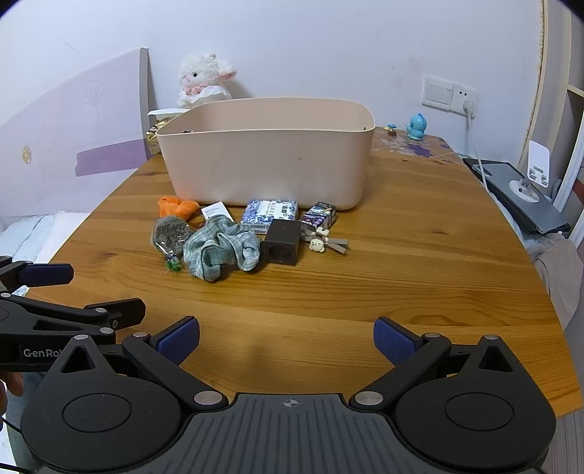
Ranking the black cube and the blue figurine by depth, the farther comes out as the blue figurine.
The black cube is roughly 1.4 in across.
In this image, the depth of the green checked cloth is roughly 10.5 in.
